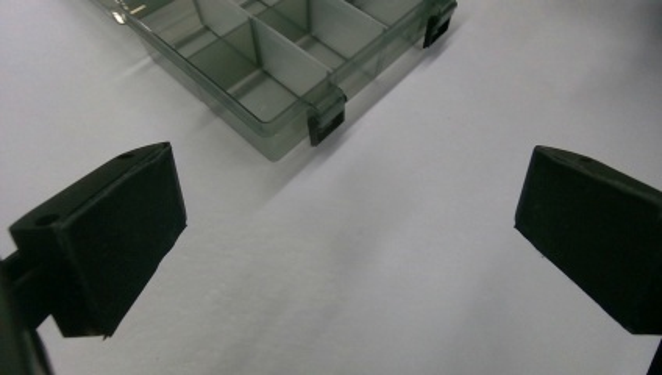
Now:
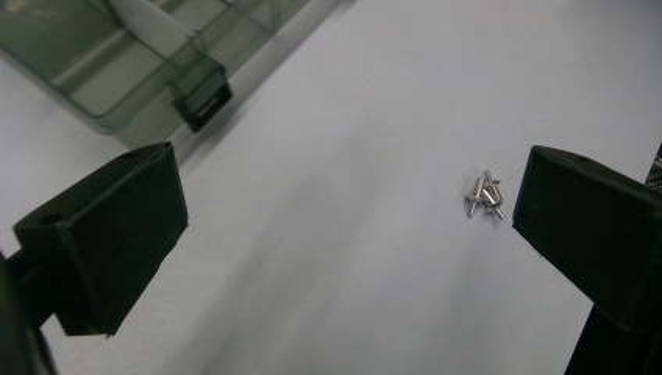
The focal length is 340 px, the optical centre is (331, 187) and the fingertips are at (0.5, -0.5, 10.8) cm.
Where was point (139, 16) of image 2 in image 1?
[284, 58]
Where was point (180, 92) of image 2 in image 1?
[317, 112]
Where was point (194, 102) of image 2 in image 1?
[323, 120]
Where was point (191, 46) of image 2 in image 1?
[327, 80]
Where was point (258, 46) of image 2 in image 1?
[362, 86]
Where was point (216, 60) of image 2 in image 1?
[342, 91]
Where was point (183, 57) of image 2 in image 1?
[322, 86]
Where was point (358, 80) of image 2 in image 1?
[441, 116]
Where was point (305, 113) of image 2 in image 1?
[398, 139]
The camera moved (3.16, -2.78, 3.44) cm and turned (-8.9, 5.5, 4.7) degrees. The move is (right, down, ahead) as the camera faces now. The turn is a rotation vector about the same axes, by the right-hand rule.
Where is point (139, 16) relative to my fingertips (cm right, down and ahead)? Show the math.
Same point in image 1: (284, 58)
Lens distortion: small
With the camera's turn undone = (284, 58) rotated by (8.9, -5.5, -4.7) degrees = (231, -4)
Shift in x = 231 − 139 = 92 px
Pixels from centre = 231 − 331 = -100 px
Depth = (focal length × move right − pixels from centre × move ahead) / shift = (340 × 3.16 − (-100) × 3.44) / 92 = (1074.4 − (-344)) / 92 = 1418.4 / 92 = 15.4 cm
Right of the camera = (x − centre x) × depth / focal length = (139 − 331) × 15.4 / 340 = -8.7 cm
Down from the camera = (y − centre y) × depth / focal length = (16 − 187) × 15.4 / 340 = -7.7 cm
Offset = (right, down, depth) − fingertips = (-8.7, -7.7, 15.4) − (0.5, -0.5, 10.8) = (-9.2, -7.2, 4.6) cm
Between the fingers? no
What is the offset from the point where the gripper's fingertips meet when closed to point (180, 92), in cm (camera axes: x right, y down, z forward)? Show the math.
Same point in image 1: (317, 112)
Lens distortion: small
With the camera's turn undone = (317, 112) rotated by (8.9, -5.5, -4.7) degrees = (274, 56)
Shift in x = 274 − 180 = 94 px
Pixels from centre = 274 − 331 = -57 px
Depth = (focal length × move right − pixels from centre × move ahead) / shift = (340 × 3.16 − (-57) × 3.44) / 94 = (1074.4 − (-196.08)) / 94 = 1270.48 / 94 = 13.5 cm
Right of the camera = (x − centre x) × depth / focal length = (180 − 331) × 13.5 / 340 = -6.0 cm
Down from the camera = (y − centre y) × depth / focal length = (92 − 187) × 13.5 / 340 = -3.8 cm
Offset = (right, down, depth) − fingertips = (-6.0, -3.8, 13.5) − (0.5, -0.5, 10.8) = (-6.5, -3.3, 2.7) cm
Between the fingers? no
